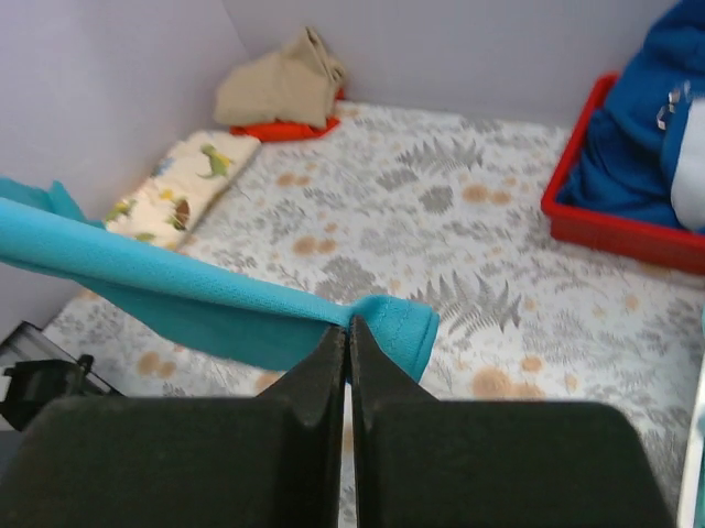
**Question:** Depth to point (281, 315), please. (in centimeters) Roughly is fine.
**Answer:** 16 centimeters

**Question:** What is the distance between the camera and point (181, 88), in centimeters? Roughly is fine.
**Answer:** 91 centimeters

**Question:** Can you tell me which is farther away, point (505, 20) or point (639, 205)?
**Answer:** point (505, 20)

**Question:** please estimate depth for point (511, 198)
(in centimeters) Roughly is fine.
**Answer:** 66 centimeters

**Question:** I want to know how far point (602, 342) is from the camera. (in centimeters) Roughly is fine.
**Answer:** 50 centimeters

**Question:** Please give distance of point (639, 205) from point (555, 386). (in centimeters) Roughly is fine.
**Answer:** 26 centimeters

**Question:** Can you measure point (181, 88) to point (511, 198), in centimeters? Roughly is fine.
**Answer:** 71 centimeters

